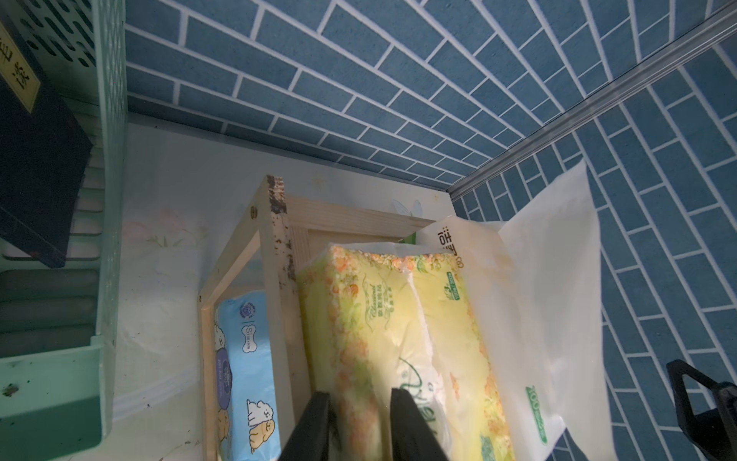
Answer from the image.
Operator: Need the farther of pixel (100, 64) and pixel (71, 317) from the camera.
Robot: pixel (71, 317)
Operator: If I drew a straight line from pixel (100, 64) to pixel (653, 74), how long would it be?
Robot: around 805 millimetres
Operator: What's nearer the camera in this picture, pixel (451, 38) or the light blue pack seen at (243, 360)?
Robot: the light blue pack seen at (243, 360)
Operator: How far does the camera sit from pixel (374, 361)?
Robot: around 92 millimetres
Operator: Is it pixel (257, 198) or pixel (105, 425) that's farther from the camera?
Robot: pixel (105, 425)
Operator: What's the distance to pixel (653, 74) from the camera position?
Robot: around 487 millimetres
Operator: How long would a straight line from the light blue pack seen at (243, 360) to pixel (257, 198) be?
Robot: around 162 millimetres
